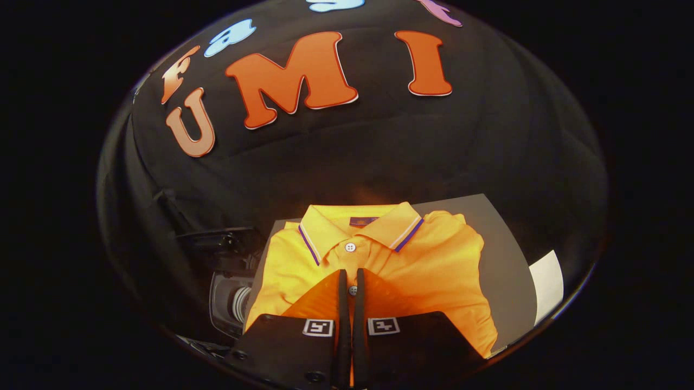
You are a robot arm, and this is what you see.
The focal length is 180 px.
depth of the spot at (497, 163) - 56.2 centimetres
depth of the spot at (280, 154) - 52.8 centimetres
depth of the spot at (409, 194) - 67.1 centimetres
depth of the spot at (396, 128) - 48.6 centimetres
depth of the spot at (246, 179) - 58.8 centimetres
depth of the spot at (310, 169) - 57.7 centimetres
